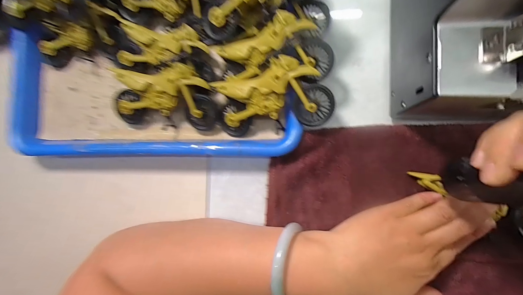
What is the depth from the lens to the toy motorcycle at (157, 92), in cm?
24.9
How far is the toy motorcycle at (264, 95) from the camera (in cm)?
22.2
